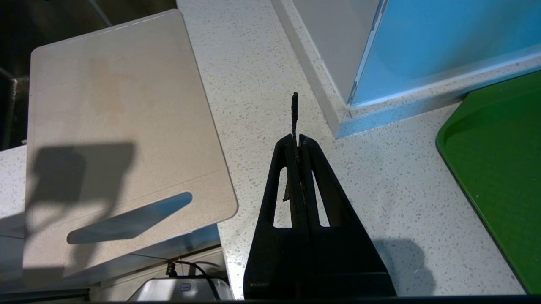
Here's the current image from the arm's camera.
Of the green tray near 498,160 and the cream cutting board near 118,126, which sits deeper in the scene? cream cutting board
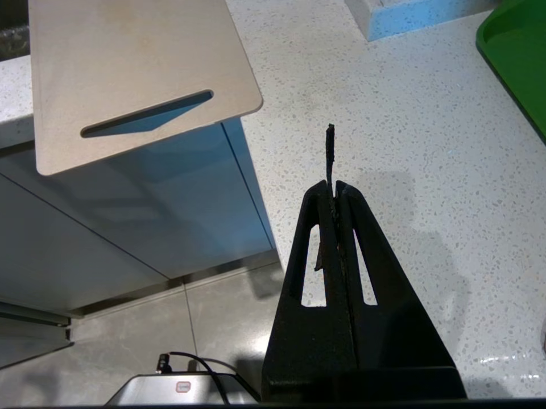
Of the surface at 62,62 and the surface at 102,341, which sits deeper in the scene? surface at 102,341
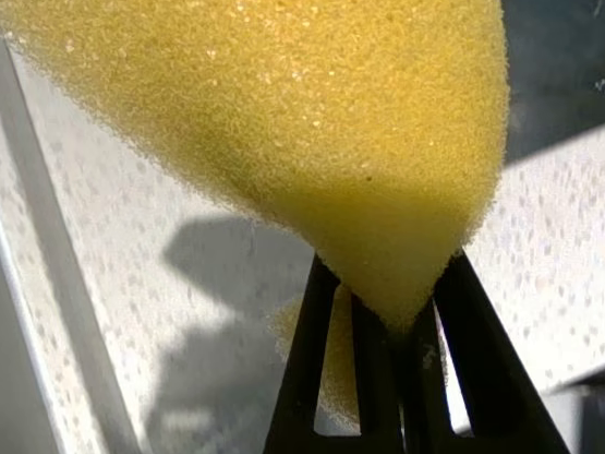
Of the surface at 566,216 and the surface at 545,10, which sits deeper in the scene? surface at 545,10
